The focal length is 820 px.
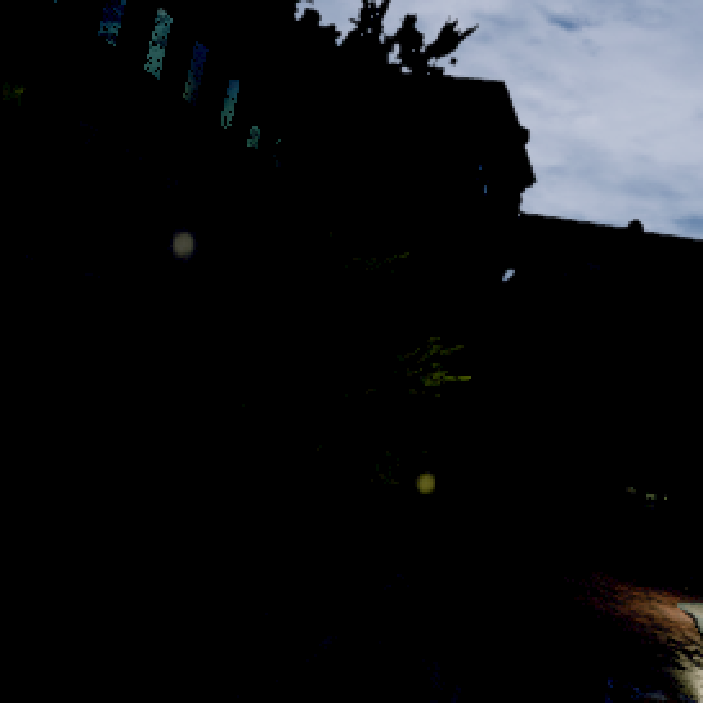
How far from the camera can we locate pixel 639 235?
42682 millimetres

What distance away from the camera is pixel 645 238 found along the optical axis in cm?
4294

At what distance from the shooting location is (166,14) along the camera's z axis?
1763 centimetres

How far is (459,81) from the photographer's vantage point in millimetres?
27404

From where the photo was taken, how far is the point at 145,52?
1718cm
